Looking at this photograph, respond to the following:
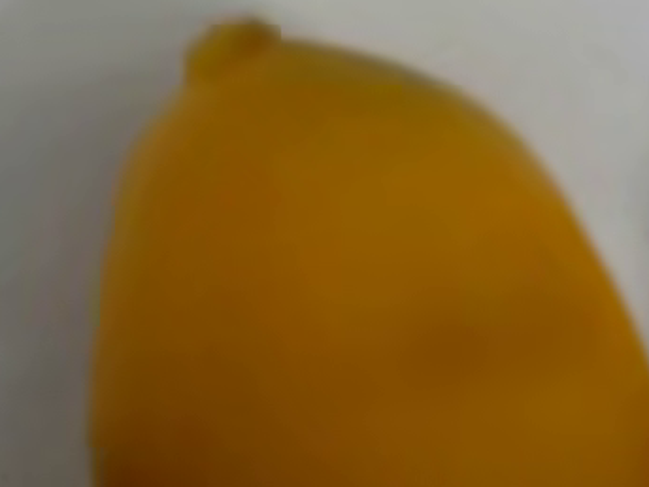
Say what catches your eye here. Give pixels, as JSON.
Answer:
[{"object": "mango", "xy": [380, 348]}]

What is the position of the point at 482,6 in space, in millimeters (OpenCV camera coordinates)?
(19, -28, 136)

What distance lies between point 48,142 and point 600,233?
68 millimetres

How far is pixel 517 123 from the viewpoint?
0.14 metres

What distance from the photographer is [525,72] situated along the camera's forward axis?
5.41 inches

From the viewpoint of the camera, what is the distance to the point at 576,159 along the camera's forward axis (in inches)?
5.51

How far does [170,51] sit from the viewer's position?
0.442ft

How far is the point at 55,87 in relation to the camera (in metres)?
0.13

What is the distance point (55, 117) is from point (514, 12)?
56mm

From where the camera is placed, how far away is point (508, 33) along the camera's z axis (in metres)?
0.14

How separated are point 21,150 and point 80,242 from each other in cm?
1.3

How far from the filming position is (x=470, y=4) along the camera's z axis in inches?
5.36

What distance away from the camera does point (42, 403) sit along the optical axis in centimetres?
14.1

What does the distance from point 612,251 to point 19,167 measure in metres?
0.07

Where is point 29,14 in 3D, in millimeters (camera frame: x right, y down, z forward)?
(-34, -26, 131)
